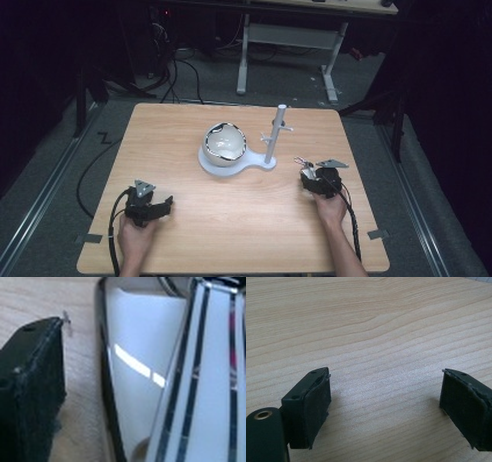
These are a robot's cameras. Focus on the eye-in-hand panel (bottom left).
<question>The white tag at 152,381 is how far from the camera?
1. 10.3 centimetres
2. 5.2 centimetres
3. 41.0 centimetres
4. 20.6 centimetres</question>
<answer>1</answer>
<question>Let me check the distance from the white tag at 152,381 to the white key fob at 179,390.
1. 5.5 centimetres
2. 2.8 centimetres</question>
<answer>2</answer>
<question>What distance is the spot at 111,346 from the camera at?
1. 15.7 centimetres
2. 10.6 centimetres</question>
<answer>2</answer>
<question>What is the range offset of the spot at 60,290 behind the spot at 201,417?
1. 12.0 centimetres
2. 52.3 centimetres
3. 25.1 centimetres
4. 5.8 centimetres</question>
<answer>4</answer>
